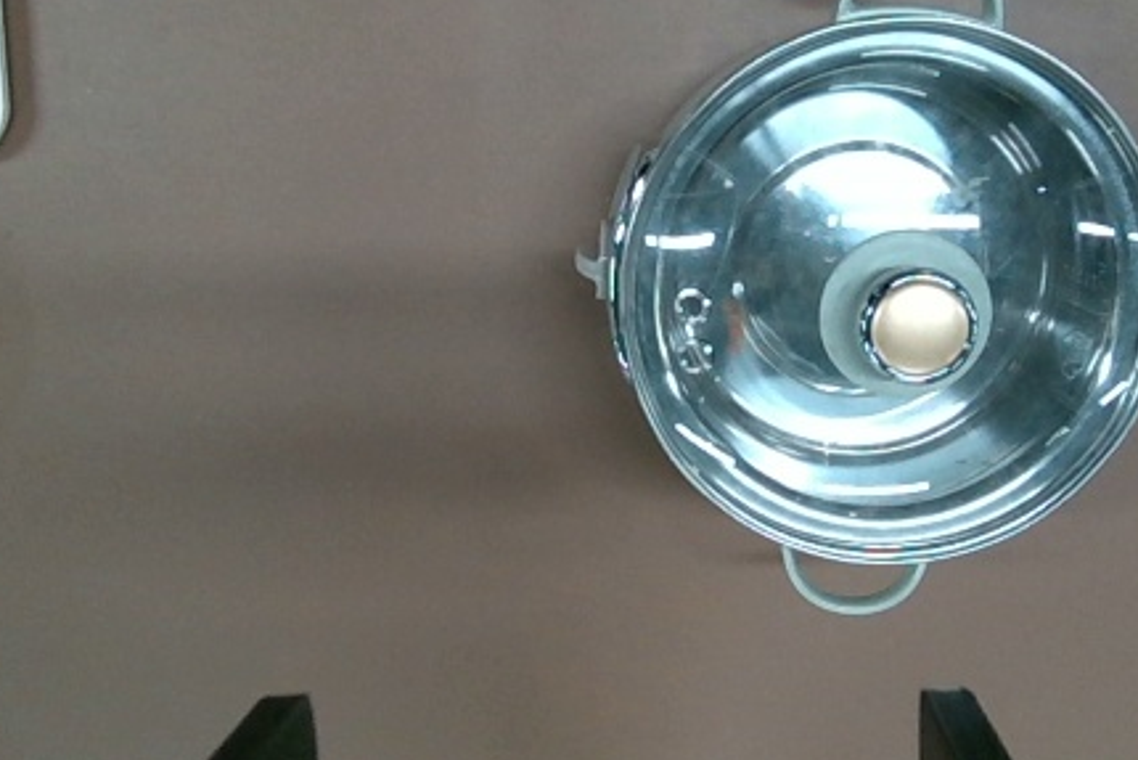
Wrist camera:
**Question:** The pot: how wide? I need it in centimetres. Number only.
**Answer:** 23.9

